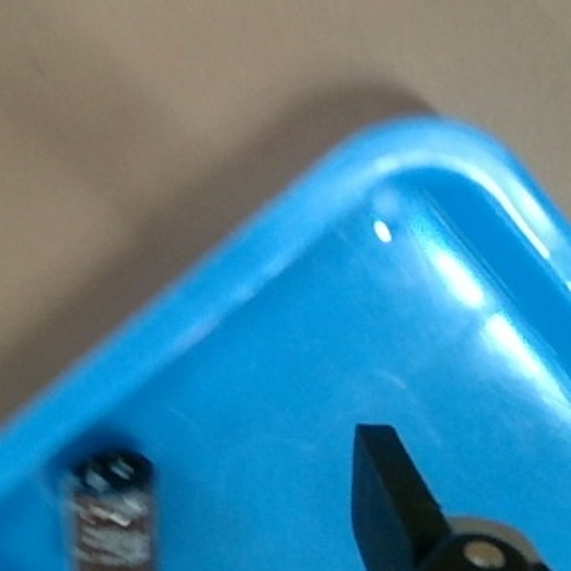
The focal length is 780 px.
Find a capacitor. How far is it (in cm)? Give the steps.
Pixel: (110, 536)
Opposite edges: (69, 537), (155, 534)
Size in pixels = √((155 - 69)² + (537 - 534)²) = 86 px
Real size ≈ 2.6 cm
Depth = focal length × real size / size in pixels = 780 × 2.6 / 86 = 23.6 cm
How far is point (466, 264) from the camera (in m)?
0.248
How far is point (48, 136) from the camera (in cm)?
24.6
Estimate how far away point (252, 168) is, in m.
0.247
